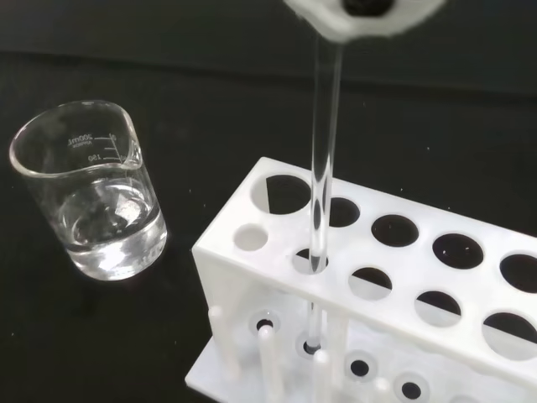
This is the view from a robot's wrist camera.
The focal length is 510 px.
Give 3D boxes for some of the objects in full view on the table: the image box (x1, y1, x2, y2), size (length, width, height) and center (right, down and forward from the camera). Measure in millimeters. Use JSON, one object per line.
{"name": "glass beaker", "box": [9, 101, 167, 280], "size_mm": [67, 65, 100], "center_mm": [-106, -2, 324]}

